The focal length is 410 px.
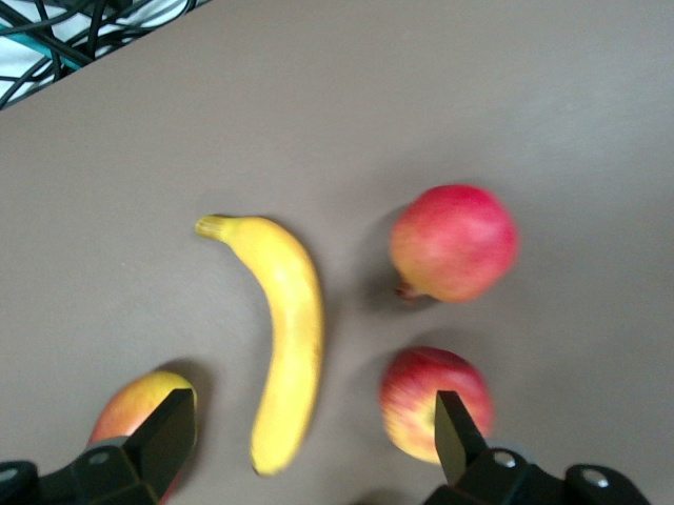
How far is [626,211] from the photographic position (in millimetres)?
301

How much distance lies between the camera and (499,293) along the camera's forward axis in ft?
1.002

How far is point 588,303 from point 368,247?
0.558ft

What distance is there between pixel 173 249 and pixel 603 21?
1.191ft

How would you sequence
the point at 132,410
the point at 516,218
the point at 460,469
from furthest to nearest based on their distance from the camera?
the point at 516,218 > the point at 132,410 > the point at 460,469

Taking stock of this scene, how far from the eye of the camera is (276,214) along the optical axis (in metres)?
0.309

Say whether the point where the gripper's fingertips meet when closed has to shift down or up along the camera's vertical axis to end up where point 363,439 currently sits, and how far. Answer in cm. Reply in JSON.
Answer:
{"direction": "down", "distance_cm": 7.8}

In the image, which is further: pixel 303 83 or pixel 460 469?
pixel 303 83

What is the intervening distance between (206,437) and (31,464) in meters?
0.233

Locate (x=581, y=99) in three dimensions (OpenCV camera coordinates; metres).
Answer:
(0.179, -0.117, 0.299)

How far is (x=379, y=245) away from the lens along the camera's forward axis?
0.307 meters

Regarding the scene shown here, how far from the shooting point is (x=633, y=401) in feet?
0.999

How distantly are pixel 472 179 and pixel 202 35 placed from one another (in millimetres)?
231

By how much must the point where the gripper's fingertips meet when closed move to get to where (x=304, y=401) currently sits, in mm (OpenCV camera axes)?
(-14, 35, 111)

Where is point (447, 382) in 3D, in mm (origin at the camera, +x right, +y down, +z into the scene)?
(65, 76, 246)

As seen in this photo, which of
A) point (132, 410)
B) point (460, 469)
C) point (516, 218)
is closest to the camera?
point (460, 469)

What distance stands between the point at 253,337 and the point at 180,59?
0.219 meters

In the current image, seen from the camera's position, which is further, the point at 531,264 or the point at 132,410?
the point at 531,264

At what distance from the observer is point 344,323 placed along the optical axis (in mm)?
310

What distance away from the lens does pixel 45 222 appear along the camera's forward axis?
31.3 cm

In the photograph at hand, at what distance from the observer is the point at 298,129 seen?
30.7 cm

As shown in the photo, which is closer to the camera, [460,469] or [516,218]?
[460,469]

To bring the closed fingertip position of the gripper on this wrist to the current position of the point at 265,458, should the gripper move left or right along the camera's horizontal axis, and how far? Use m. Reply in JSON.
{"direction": "left", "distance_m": 0.041}

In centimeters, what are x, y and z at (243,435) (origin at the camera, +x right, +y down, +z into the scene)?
(-7.5, 13.8, 31.5)

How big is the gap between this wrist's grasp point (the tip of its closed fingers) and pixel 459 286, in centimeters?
12.1

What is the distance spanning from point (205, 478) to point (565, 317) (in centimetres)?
30.2

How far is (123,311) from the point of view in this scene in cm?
31.4
